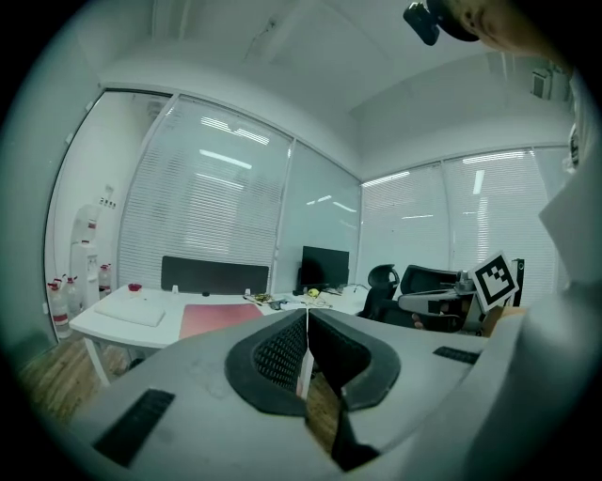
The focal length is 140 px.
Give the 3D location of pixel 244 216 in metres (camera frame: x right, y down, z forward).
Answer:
(-0.469, -0.190, 1.072)

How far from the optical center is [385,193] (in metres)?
1.727

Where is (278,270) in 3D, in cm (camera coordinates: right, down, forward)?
(-21.6, 26.6, 124.1)

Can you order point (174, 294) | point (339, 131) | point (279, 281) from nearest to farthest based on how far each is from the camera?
point (174, 294)
point (279, 281)
point (339, 131)

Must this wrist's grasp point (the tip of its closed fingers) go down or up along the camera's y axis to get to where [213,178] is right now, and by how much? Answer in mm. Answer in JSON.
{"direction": "up", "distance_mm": 529}

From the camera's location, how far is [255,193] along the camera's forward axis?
1124 mm

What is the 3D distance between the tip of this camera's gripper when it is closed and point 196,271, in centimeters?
104.1

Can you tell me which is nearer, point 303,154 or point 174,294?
point 174,294

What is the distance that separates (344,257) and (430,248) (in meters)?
0.962

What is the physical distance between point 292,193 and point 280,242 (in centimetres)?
48.8

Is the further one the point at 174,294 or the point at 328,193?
the point at 328,193

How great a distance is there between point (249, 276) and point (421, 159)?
2326 mm

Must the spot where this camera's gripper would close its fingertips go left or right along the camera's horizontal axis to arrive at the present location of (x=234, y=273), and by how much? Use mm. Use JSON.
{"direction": "left", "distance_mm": 518}

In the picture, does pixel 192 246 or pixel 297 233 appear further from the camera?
pixel 297 233

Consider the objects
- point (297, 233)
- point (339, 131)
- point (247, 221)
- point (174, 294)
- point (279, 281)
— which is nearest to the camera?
point (174, 294)

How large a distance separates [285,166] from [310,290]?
1.213m

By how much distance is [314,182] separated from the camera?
1503mm

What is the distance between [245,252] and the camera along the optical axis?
3.536ft

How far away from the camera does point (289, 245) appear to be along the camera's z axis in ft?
4.290

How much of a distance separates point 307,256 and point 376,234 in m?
1.104

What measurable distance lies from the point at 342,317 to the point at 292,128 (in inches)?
70.61

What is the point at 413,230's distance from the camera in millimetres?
1400

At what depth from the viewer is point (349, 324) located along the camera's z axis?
0.254 feet

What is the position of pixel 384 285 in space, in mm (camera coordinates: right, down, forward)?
(543, 301, 855)

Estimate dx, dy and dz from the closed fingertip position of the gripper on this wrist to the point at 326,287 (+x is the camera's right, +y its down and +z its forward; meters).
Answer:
(0.248, 0.463, 1.373)

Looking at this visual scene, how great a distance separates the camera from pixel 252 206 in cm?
111.2

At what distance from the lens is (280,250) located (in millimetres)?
1255
